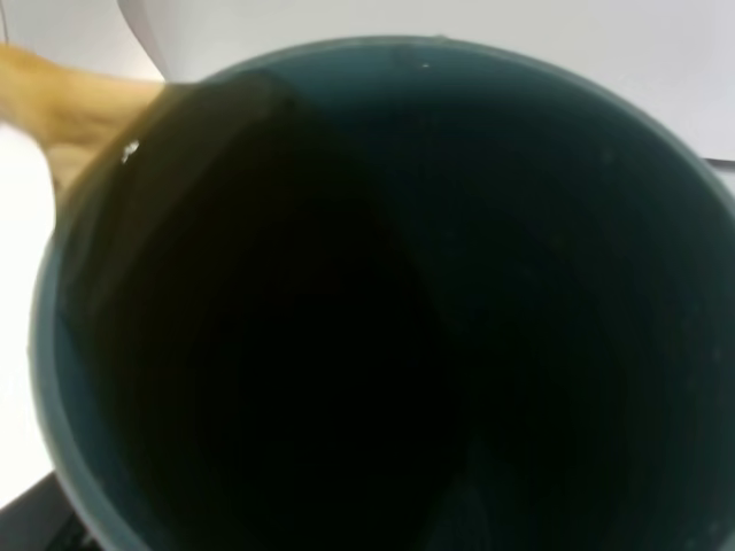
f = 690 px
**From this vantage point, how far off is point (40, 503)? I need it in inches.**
3.3

